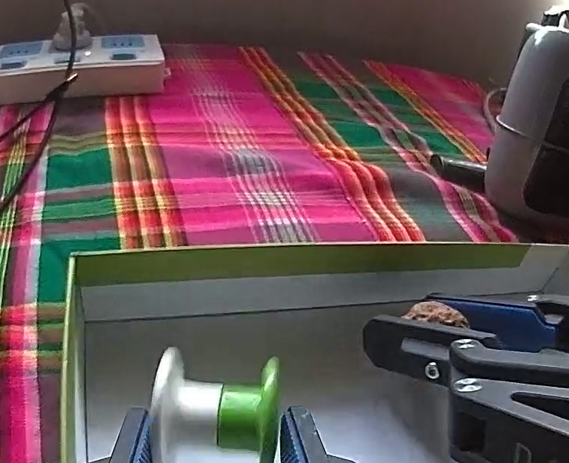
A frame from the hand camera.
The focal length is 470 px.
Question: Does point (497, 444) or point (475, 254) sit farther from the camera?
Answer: It would be point (475, 254).

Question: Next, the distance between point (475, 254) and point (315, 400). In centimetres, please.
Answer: approx 10.0 cm

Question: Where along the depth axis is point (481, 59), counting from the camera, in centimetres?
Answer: Somewhere near 61.9 cm.

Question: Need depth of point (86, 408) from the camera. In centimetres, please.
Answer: Around 13.7 cm.

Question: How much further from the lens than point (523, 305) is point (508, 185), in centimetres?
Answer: 13.2 cm more distance.

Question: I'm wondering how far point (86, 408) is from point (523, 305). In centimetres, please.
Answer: I'd say 15.3 cm.

